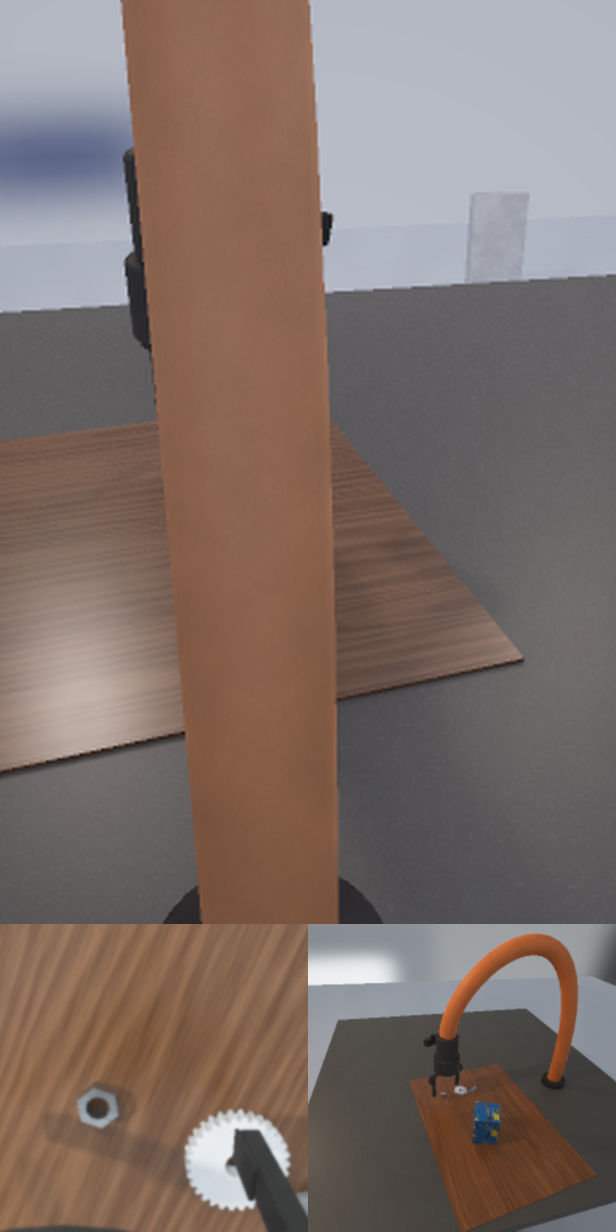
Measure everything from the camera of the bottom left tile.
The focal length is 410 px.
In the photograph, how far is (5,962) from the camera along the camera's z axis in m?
0.16

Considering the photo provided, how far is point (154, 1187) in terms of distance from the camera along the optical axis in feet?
0.65

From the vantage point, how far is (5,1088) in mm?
179

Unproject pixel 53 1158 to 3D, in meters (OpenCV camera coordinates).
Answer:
(-0.047, 0.036, 0.191)

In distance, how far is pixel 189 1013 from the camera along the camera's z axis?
16.9 centimetres

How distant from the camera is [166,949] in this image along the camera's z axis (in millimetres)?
159

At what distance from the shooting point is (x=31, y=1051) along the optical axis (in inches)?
6.82

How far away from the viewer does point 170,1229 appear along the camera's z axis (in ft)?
0.68

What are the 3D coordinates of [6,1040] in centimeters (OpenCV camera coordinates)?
(-6.3, -1.6, 17.1)

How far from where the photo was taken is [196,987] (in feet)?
0.54

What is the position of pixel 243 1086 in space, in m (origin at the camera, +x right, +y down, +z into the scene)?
(0.039, 0.003, 0.181)

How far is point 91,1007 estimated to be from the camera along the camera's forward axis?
167mm
